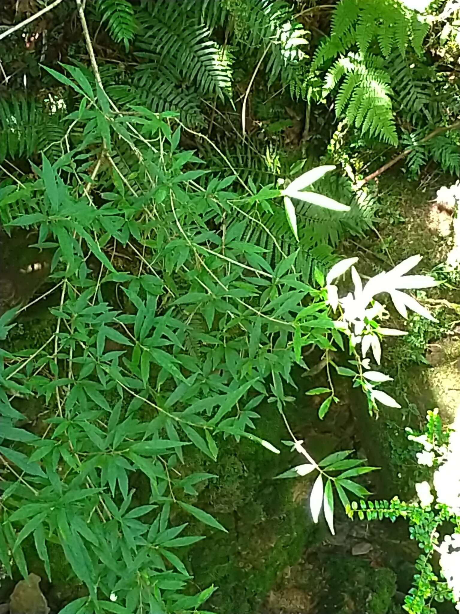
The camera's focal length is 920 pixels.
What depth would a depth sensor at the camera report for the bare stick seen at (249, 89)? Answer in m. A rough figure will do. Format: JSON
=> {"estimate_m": 1.9}
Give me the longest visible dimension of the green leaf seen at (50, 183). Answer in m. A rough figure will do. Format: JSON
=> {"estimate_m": 0.1}
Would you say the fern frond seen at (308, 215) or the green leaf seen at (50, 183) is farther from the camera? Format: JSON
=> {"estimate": "fern frond"}
